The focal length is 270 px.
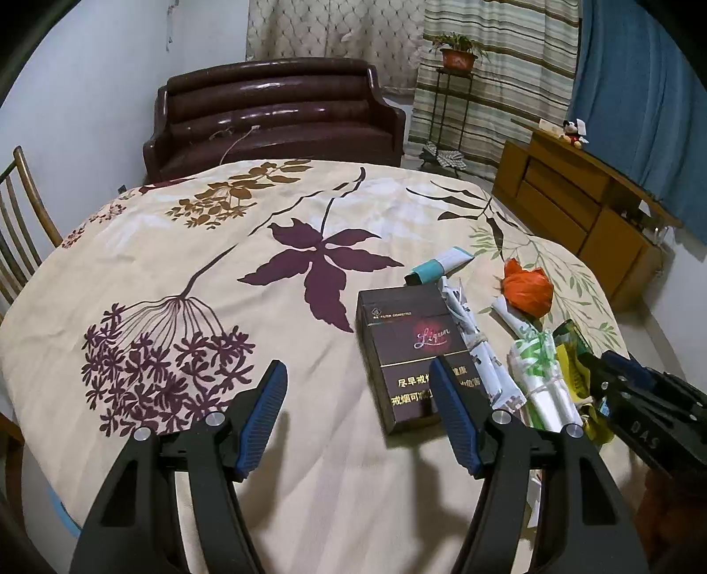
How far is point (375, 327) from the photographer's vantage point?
153 mm

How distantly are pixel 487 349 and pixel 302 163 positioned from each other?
0.450 metres

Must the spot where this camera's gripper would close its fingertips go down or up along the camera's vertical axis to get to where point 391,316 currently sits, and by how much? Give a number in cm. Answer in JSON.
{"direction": "up", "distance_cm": 2.4}

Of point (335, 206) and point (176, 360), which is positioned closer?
point (176, 360)

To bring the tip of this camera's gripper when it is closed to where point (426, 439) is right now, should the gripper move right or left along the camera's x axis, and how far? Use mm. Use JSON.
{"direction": "right", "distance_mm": 37}

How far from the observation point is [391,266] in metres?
0.223

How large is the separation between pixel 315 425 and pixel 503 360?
5.15 inches

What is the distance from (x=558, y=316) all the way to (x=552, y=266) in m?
0.084

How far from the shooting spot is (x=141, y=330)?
156 millimetres

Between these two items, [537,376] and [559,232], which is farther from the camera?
[559,232]

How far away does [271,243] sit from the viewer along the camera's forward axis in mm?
236

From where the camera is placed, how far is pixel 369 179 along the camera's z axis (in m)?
0.400

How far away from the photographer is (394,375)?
5.25 inches

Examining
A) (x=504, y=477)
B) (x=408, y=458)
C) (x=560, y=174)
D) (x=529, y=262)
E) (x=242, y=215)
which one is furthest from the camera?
(x=560, y=174)

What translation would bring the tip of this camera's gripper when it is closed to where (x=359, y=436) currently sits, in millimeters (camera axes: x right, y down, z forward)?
(1, 38, -1)

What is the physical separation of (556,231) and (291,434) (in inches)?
69.42

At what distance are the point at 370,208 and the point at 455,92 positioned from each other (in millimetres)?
2220

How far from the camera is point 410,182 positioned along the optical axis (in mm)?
403

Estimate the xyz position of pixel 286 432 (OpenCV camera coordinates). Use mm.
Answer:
(-37, 71, 127)

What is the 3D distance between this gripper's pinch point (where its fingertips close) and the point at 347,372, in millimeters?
28

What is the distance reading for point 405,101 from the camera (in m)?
2.046

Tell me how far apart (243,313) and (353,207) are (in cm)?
17.5

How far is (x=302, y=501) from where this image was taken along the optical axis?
10.1cm

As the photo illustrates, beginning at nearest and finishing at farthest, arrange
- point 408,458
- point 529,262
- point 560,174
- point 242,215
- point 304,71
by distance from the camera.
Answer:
point 408,458 → point 529,262 → point 242,215 → point 560,174 → point 304,71

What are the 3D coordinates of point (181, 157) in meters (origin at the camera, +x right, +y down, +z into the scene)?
(-1.153, -0.914, 1.328)

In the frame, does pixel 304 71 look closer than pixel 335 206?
No

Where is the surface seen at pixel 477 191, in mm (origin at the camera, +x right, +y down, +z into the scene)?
(209, -185, 417)
